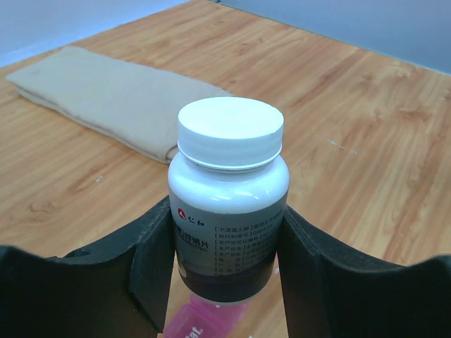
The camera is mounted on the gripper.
fingertips—the white pill bottle seen at <229, 175> distance?
Options: 0.022 meters | 0.035 meters | 0.058 meters
0.058 meters
Quick one: lateral offset from the jaws to the cap seen at <229, 133>?
right by 0.001 meters
What's the camera depth reading for the cap seen at <229, 133>?
Options: 0.192 meters | 0.087 meters
0.087 meters
